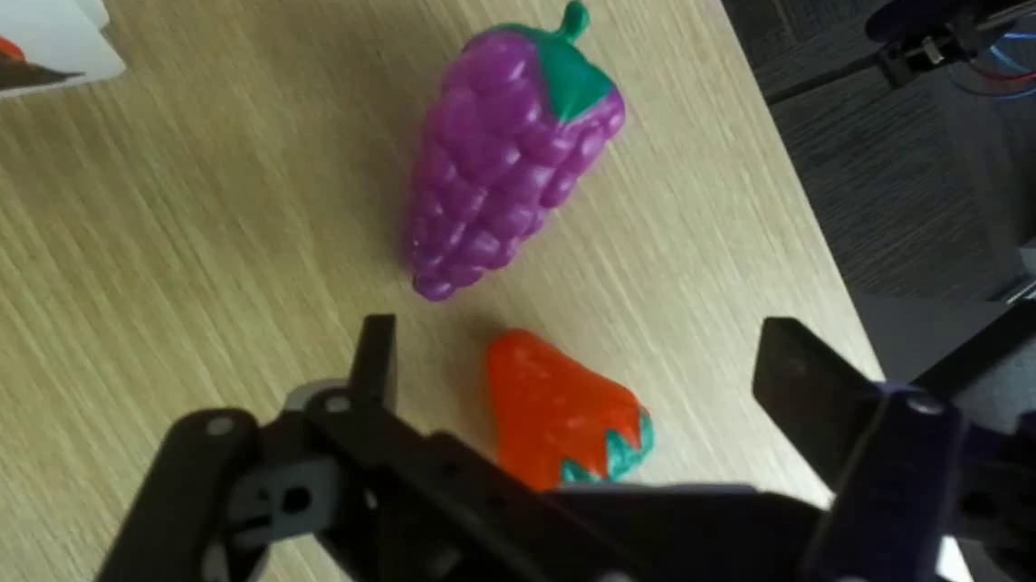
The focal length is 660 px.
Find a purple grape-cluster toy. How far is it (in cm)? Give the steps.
Position in the image: (502, 166)
Opposite edges: (408, 258), (575, 45)
Span in pixels = sqrt((575 - 408)^2 + (258 - 45)^2) = 271 px
Real span ≈ 7.0 cm
Depth = focal length * real span / span in pixels = 660 * 7.0 / 271 = 17.0 cm
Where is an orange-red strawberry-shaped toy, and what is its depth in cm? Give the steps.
Position in the image: (551, 410)
Opposite edges: (485, 383), (635, 470)
Span in pixels = sqrt((635 - 485)^2 + (470 - 383)^2) = 173 px
Real span ≈ 5.0 cm
Depth = focal length * real span / span in pixels = 660 * 5.0 / 173 = 19.1 cm
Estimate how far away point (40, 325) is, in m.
0.174
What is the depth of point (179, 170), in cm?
18.1
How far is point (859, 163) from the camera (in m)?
1.183
